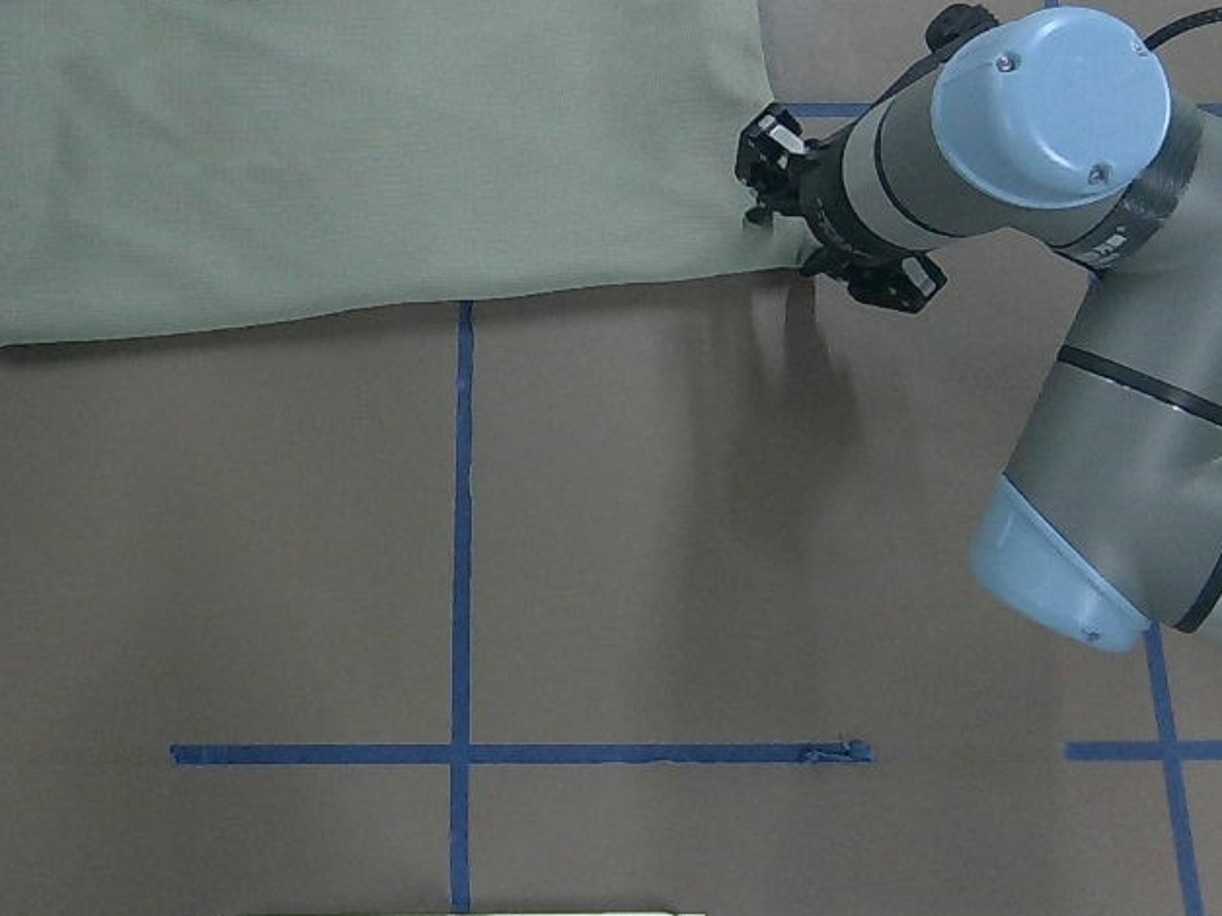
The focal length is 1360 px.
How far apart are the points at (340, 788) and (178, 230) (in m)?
0.342
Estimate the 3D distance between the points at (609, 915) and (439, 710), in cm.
13.8
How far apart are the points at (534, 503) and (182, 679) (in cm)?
22.3
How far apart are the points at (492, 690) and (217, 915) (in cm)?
18.5
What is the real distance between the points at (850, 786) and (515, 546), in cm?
22.8
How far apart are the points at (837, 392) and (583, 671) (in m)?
0.228
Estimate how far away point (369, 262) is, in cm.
83.3
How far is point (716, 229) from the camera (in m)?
0.840
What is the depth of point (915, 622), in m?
0.787
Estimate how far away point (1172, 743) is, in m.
0.763
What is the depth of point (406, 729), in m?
0.764
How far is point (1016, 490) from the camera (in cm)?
57.4
